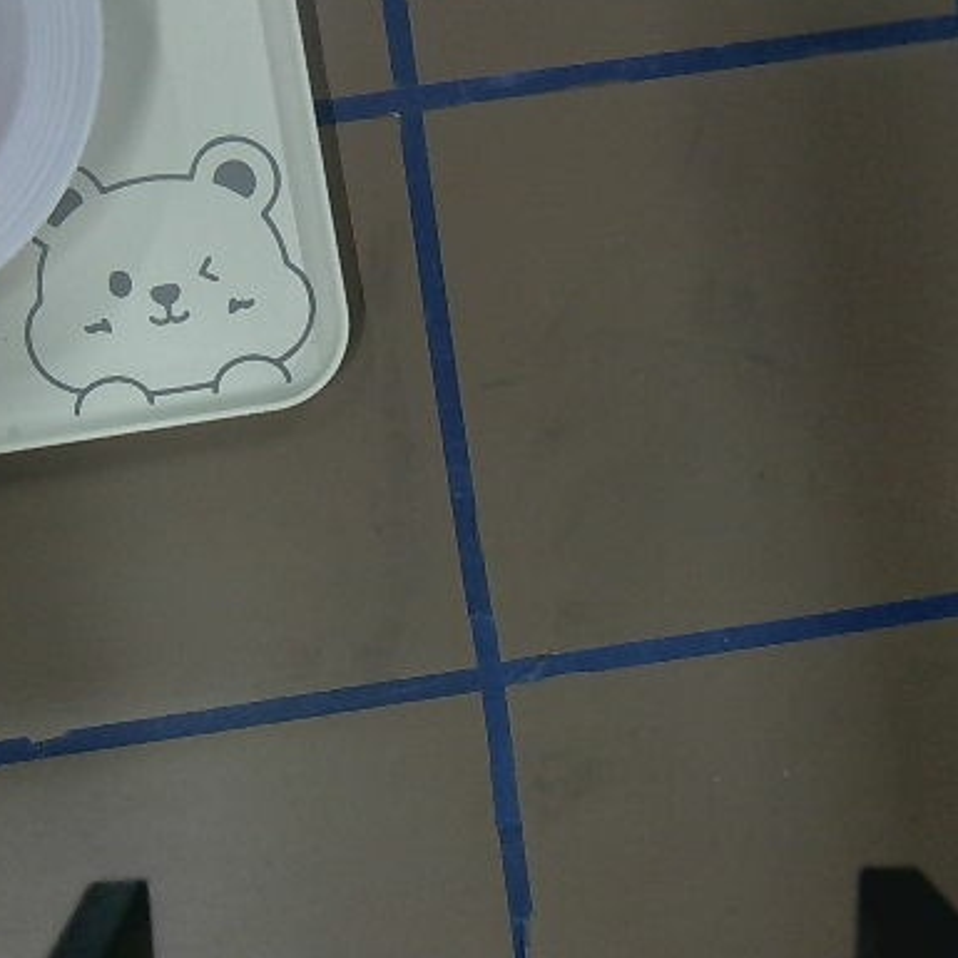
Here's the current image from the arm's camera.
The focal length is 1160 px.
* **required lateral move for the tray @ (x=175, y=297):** left
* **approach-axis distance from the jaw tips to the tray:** 319 mm
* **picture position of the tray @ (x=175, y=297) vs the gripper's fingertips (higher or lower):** higher
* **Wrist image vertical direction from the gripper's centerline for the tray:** up
